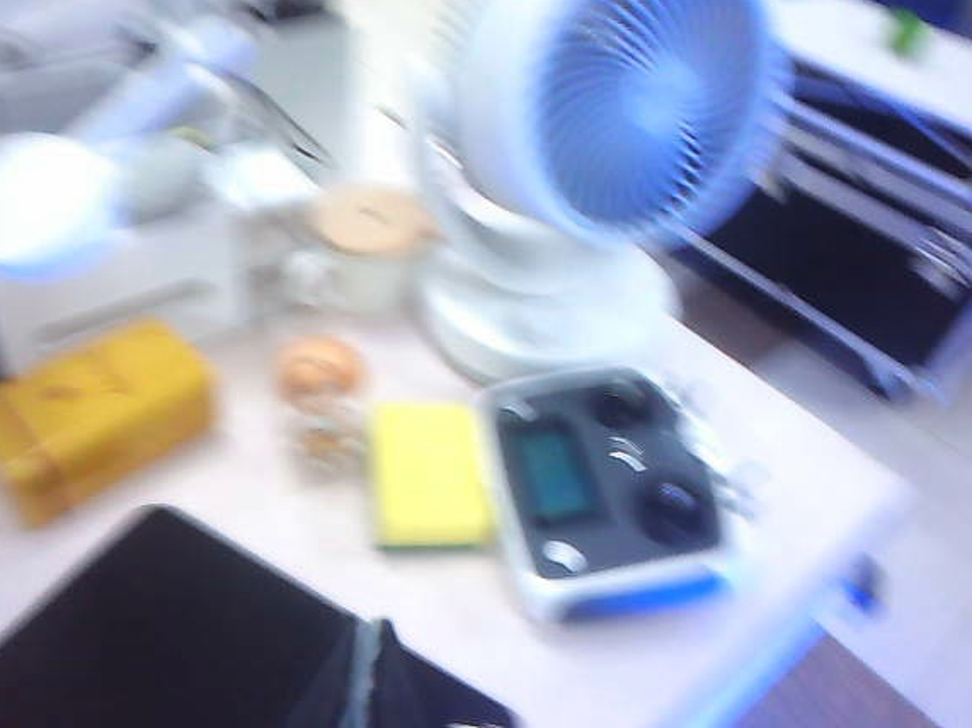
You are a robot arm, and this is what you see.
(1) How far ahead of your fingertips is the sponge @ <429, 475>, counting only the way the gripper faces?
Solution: approximately 32.2 cm
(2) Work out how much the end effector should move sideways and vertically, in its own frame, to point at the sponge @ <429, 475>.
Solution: 0.2 cm left, then 24.8 cm down
